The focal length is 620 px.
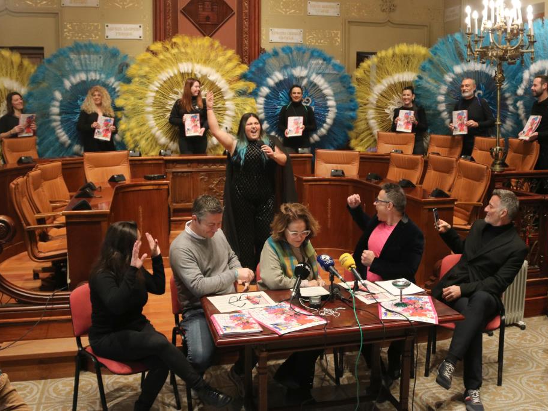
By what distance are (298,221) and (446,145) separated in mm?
4806

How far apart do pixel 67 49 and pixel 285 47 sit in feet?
9.81

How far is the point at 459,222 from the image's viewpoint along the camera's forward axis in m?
5.48

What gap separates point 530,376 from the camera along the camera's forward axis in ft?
13.2

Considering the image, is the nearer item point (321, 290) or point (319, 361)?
point (321, 290)

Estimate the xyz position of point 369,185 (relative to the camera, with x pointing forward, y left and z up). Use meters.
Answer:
(6.01, -0.93, 0.20)

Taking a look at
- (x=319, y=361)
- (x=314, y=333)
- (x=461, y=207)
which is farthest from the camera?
(x=461, y=207)

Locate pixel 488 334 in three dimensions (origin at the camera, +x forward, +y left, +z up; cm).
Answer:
(446, -155, -94)

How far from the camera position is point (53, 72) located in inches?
333

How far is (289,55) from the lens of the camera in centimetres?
859

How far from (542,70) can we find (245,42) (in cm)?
489

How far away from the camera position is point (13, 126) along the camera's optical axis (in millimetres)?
8115

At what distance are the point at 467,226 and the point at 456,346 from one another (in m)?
1.94

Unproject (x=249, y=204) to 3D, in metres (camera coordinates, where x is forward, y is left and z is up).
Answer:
(4.82, 0.19, 0.01)

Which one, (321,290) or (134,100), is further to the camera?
(134,100)

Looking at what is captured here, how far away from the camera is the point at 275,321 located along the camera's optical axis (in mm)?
3069

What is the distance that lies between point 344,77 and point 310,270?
226 inches

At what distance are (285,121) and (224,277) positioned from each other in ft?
16.4

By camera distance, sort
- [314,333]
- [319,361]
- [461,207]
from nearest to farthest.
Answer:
[314,333] < [319,361] < [461,207]

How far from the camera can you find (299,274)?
3.26 metres

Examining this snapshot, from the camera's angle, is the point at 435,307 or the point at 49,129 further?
the point at 49,129

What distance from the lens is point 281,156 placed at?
471 centimetres

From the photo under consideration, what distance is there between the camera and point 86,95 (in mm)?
8540
